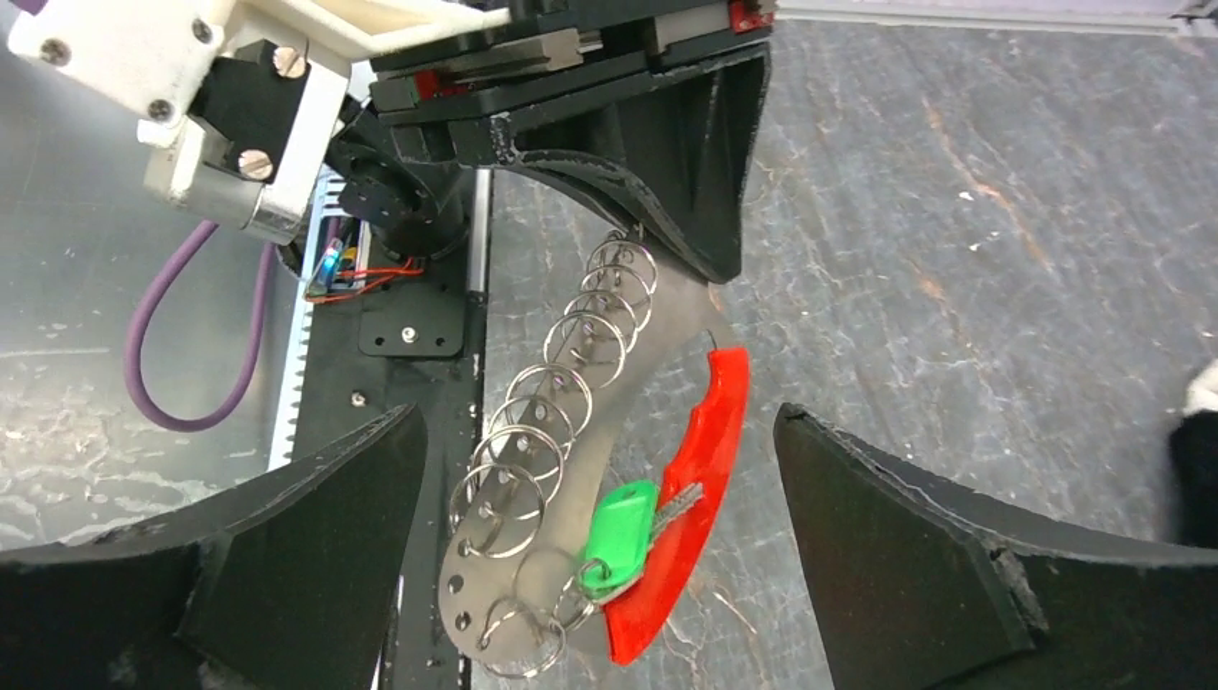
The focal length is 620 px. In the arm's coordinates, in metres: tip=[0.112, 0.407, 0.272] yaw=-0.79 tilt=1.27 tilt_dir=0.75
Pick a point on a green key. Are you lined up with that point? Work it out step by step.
Green key: at (619, 535)
Going straight down, the gripper lands at: (592, 442)
Gap right in the image ≈ 0.009 m
Gap up in the image ≈ -0.024 m
Image right, in the arm's axes = (cos(yaw), sin(yaw)) = (cos(-0.79), sin(-0.79)) = (0.704, -0.710)
Image up, in the arm's axes = (-sin(yaw), cos(yaw)) = (0.710, 0.704)
Move = gap right × image right + gap up × image up = 0.009 × (0.704, -0.710) + (-0.024) × (0.710, 0.704) = (-0.011, -0.023) m
Target = tip + move = (0.112, 0.407) + (-0.011, -0.023) = (0.101, 0.384) m
Length of the move = √((-0.011)² + (-0.023)²) = 0.025 m
Lined up (within 0.02 m)? 0.025 ≥ 0.02, so no
